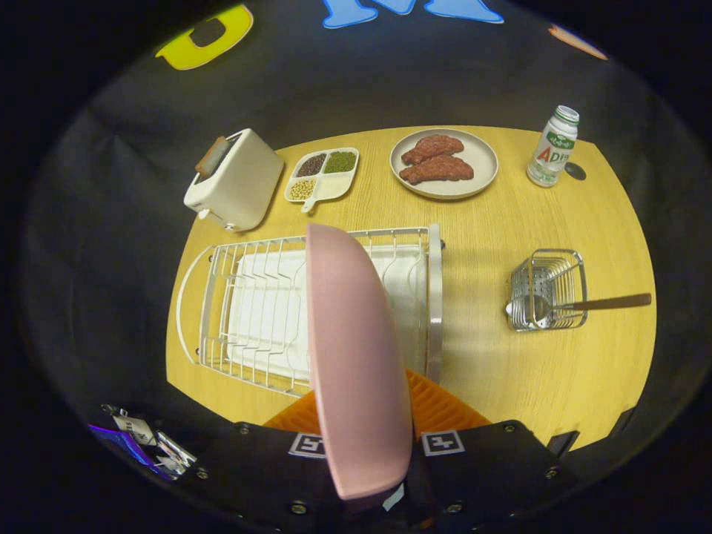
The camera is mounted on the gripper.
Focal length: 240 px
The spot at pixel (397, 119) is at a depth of 51 centimeters.
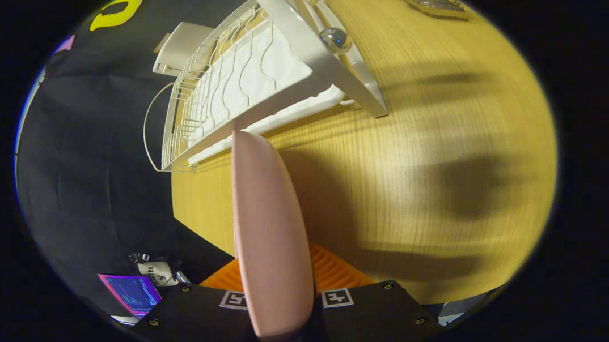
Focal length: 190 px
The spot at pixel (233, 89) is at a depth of 28 centimeters.
